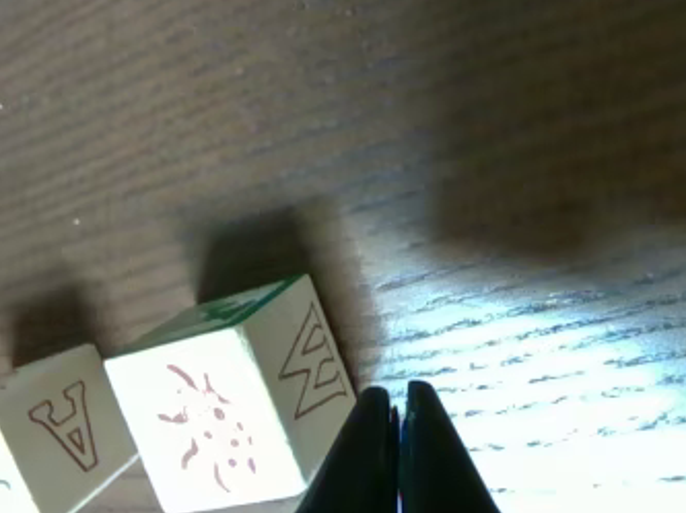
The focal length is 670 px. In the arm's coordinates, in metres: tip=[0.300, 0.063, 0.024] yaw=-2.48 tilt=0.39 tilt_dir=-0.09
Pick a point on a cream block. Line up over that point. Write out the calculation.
Cream block: pixel (227, 396)
Spot straight below the gripper: (438, 350)
Gap right in the image: about -0.028 m
Gap up in the image: about 0.000 m
Image right, in the arm's axes = (cos(yaw), sin(yaw)) = (cos(-2.48), sin(-2.48)) = (-0.789, -0.614)
Image up, in the arm's axes = (-sin(yaw), cos(yaw)) = (0.614, -0.789)
Move = gap right * image right + gap up * image up = -0.028 * (-0.789, -0.614) + 0.000 * (0.614, -0.789) = (0.022, 0.017) m
New position = tip + move = (0.300, 0.063) + (0.022, 0.017) = (0.322, 0.080) m
Distance to move = sqrt(0.022^2 + 0.017^2) = 0.028 m
Lined up before the move (within 0.02 m)? 0.028 >= 0.02, so no
